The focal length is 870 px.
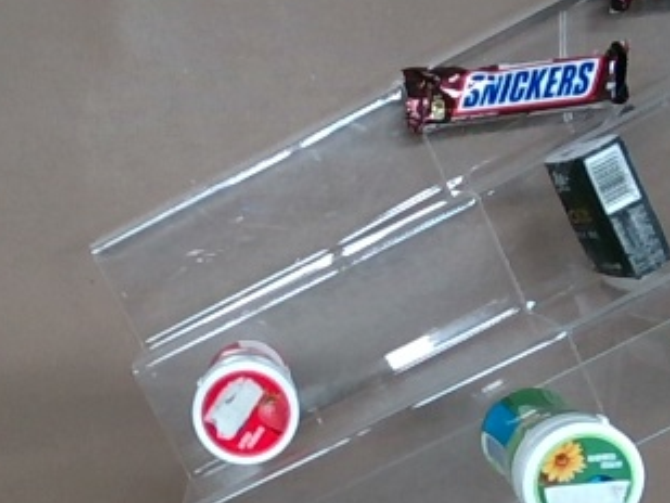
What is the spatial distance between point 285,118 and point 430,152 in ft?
0.32

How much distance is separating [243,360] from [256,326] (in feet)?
0.50

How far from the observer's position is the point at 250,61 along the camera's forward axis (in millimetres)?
563

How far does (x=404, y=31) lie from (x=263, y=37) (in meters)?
0.09

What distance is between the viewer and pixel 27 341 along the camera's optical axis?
564 millimetres

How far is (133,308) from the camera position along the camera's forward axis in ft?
1.85

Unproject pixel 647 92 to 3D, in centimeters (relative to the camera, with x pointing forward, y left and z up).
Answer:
(57.9, -19.6, 9.9)

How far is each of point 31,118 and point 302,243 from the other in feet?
0.64

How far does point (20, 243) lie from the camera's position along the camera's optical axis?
559mm

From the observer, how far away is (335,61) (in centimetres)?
56.6

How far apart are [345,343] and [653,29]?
27.6 centimetres

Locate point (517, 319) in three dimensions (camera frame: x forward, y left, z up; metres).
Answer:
(0.580, -0.120, -0.046)

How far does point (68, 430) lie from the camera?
1.869 feet

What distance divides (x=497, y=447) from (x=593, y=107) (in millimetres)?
251

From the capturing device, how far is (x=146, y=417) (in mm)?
575

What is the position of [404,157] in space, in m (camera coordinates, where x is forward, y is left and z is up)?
(0.571, -0.044, 0.060)

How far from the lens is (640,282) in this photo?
0.49 meters

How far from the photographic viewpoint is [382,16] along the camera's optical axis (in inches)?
22.32
